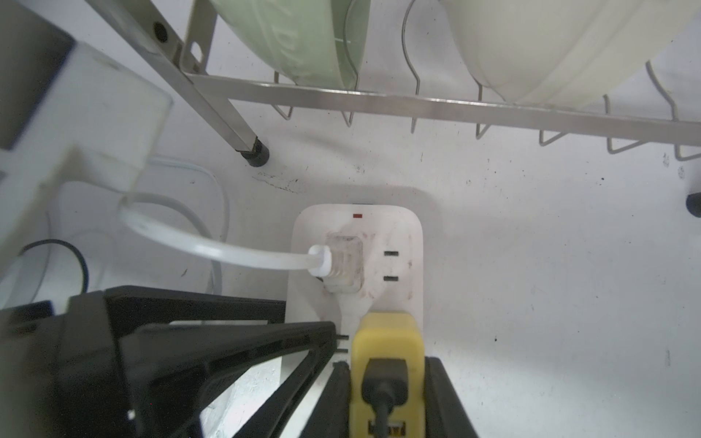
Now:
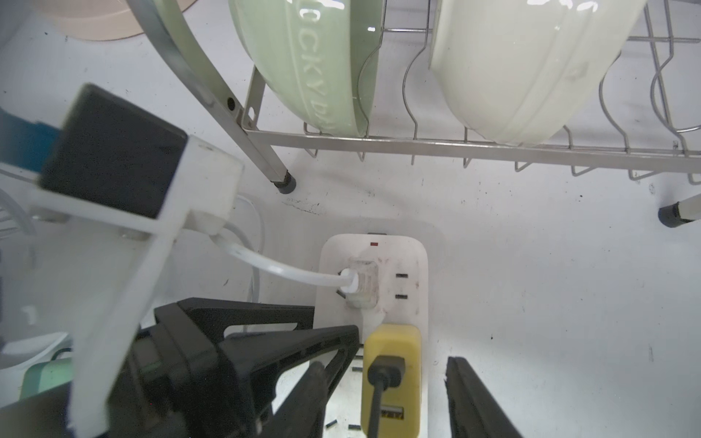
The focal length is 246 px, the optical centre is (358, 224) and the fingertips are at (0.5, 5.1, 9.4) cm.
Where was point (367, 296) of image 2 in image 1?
[348, 279]
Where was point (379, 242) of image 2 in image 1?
[364, 213]
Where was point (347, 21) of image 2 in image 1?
out of view
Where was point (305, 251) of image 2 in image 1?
[280, 236]
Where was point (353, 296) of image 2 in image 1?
[330, 280]
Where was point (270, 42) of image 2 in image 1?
out of view
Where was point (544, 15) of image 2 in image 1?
out of view
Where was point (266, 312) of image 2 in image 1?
[225, 306]
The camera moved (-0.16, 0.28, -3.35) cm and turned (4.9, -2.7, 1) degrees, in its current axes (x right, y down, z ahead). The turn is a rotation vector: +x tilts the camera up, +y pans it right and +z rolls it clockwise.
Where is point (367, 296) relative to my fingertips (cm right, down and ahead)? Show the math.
Same point in image 1: (348, 279)
Lens distortion: small
Without the rotation = (348, 279) rotated by (-4.9, 2.7, -1) degrees = (361, 302)
Shift in x = 361 - 367 = -6 px, too small to triangulate
Depth ≈ 16.0 cm
Right of the camera ≈ 0.6 cm
Down from the camera ≈ 4.4 cm
Offset = (right, down, depth) - fingertips = (0.6, 4.4, 16.0) - (0.5, 5.1, 9.4) = (0.1, -0.7, 6.6) cm
Between the fingers? no
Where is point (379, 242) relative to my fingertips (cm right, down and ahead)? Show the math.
Same point in image 1: (364, 213)
Lens distortion: small
Without the rotation = (364, 213) rotated by (-4.9, 2.7, -1) degrees = (376, 234)
Shift in y = 234 - 242 = -8 px, too small to triangulate
Depth ≈ 18.5 cm
Right of the camera = (x - centre x) × depth / focal length = (379 - 358) × 18.5 / 246 = 1.6 cm
Down from the camera = (y - centre y) × depth / focal length = (242 - 224) × 18.5 / 246 = 1.4 cm
Offset = (right, down, depth) - fingertips = (1.6, 1.4, 18.5) - (0.5, 5.1, 9.4) = (1.1, -3.7, 9.1) cm
Between the fingers? no
